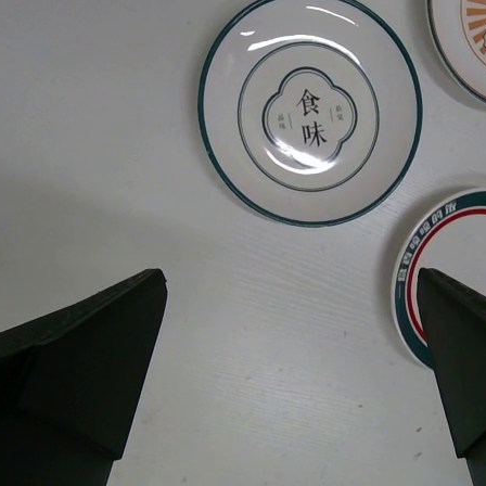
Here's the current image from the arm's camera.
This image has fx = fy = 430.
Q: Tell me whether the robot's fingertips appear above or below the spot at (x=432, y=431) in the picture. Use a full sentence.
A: The robot's fingertips appear above the spot at (x=432, y=431) in the picture.
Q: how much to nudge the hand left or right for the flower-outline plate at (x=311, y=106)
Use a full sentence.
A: To be in line with the flower-outline plate at (x=311, y=106), the fingertips should slide 1.2cm right.
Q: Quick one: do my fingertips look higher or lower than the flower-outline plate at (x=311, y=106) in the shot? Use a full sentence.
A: The fingertips are lower in the shot.
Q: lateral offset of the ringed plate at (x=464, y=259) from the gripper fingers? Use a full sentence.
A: The left/right gap between the gripper fingers and the ringed plate at (x=464, y=259) measures 15.6cm right.
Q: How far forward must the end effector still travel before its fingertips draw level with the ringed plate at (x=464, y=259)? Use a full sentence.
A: Projected onto the approach axis, the distance from the fingertips to the ringed plate at (x=464, y=259) comes to 14.7cm.
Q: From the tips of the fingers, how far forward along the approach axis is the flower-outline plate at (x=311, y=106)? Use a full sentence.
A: The approach-axis offset between the TCP and the flower-outline plate at (x=311, y=106) is 21.0cm.
